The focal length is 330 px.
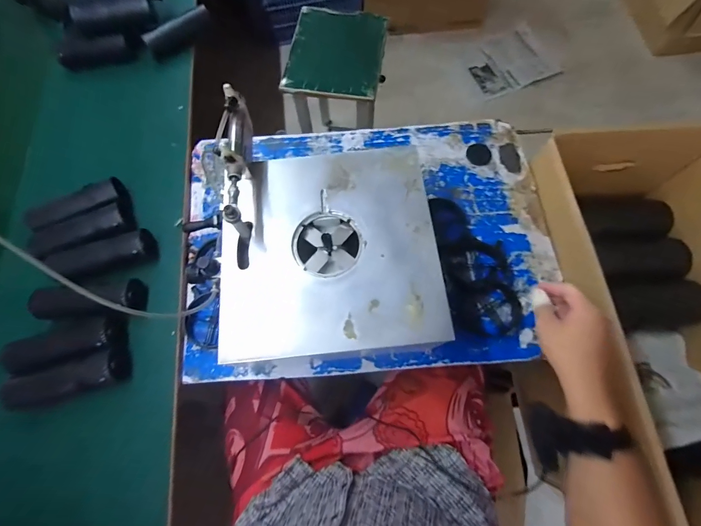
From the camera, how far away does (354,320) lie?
42.6 cm

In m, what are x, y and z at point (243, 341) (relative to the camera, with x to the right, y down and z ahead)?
(-0.140, 0.102, 0.427)

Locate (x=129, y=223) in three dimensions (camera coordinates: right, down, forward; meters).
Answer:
(-0.414, -0.073, 0.614)

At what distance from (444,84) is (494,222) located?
1.414 meters

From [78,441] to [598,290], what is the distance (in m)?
0.845

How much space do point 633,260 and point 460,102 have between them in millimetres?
1254

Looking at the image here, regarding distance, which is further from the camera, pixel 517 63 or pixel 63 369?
pixel 517 63

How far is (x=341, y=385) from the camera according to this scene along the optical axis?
1158 millimetres

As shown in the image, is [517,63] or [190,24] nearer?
[190,24]

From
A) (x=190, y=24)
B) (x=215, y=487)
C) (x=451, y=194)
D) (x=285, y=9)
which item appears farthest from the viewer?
(x=285, y=9)

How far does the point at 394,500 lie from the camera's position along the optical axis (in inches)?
17.51

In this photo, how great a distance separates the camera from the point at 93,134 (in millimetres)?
725

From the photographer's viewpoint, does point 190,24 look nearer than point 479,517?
No

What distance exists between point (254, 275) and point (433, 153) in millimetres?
466

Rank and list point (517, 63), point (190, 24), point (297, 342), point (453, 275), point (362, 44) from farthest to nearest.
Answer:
1. point (517, 63)
2. point (362, 44)
3. point (190, 24)
4. point (453, 275)
5. point (297, 342)

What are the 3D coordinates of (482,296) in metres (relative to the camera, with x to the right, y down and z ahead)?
(0.236, 0.060, 0.584)

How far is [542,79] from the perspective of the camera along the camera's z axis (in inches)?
68.19

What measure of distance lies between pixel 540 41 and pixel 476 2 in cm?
41.0

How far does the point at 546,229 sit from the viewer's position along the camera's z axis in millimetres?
634

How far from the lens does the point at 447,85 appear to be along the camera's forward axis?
1.734m

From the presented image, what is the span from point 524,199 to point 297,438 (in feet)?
2.091

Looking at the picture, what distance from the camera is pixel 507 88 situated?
168.9cm

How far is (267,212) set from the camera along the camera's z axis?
475mm
